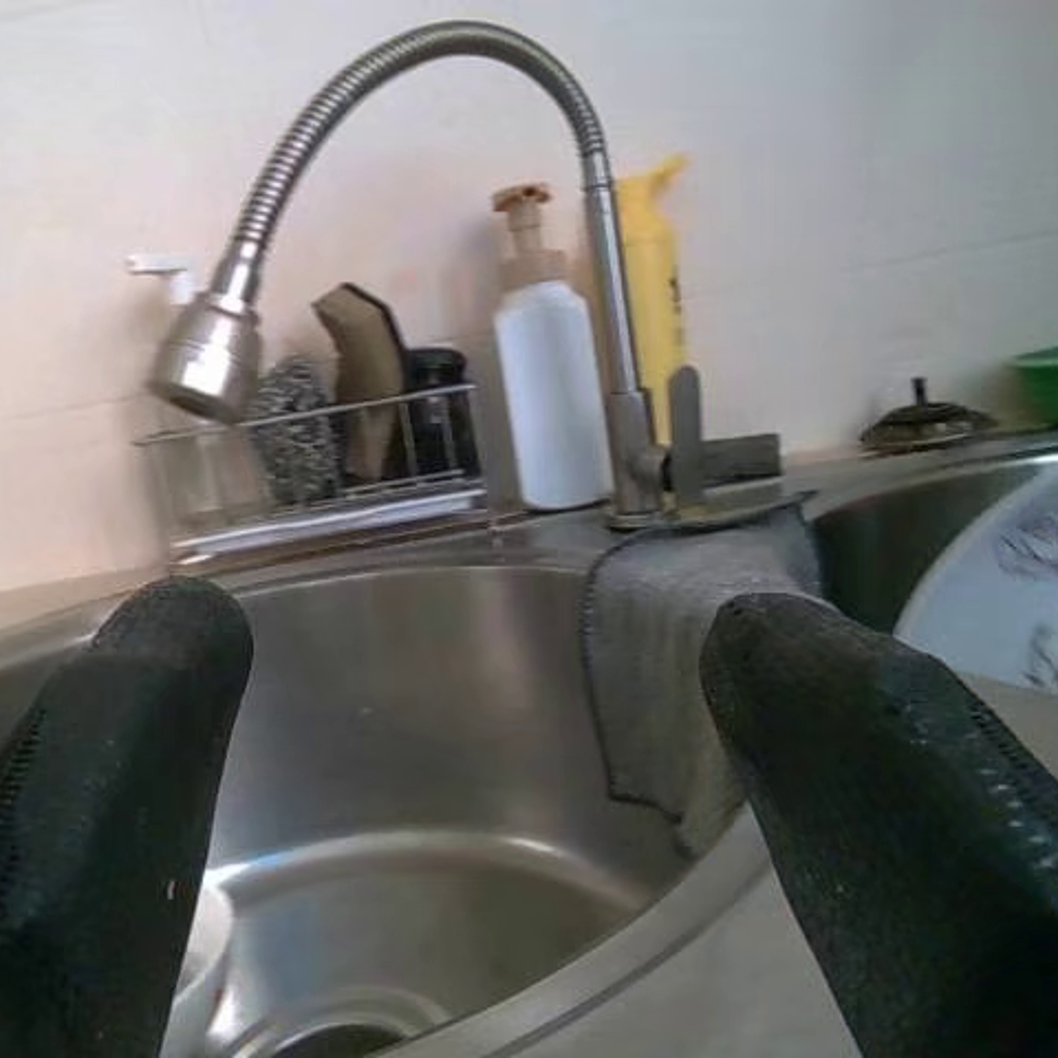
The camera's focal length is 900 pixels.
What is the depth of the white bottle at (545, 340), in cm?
54.2
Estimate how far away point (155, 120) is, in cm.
57.6
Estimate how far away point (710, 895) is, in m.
0.179
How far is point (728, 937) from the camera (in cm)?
16.4
